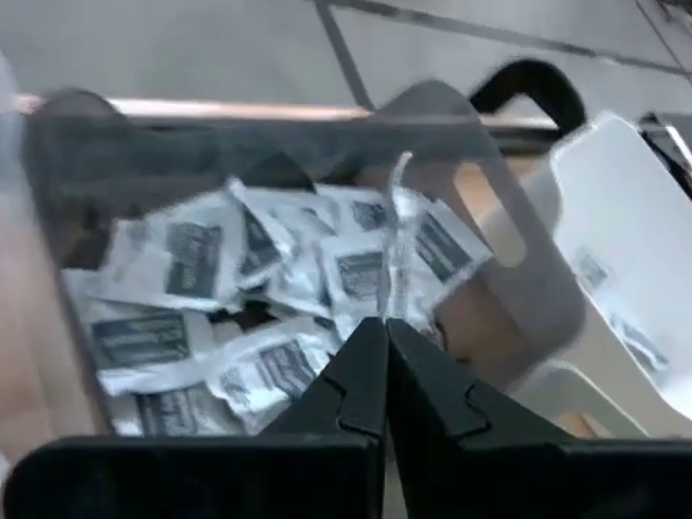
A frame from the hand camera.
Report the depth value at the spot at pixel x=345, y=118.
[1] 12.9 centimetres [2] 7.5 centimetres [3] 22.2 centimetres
3
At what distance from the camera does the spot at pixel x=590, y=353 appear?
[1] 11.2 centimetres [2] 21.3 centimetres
2
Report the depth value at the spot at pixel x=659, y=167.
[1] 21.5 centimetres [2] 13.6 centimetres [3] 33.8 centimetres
3
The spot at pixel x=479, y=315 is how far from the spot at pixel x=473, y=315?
0.3 centimetres.
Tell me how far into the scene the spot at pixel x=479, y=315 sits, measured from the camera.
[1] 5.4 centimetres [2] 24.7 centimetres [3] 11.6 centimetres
2
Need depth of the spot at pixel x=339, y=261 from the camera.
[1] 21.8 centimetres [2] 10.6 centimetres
1
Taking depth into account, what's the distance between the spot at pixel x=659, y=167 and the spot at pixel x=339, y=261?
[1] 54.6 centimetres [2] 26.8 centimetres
2
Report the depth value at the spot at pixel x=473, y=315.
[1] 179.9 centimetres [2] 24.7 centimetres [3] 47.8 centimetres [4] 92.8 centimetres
2
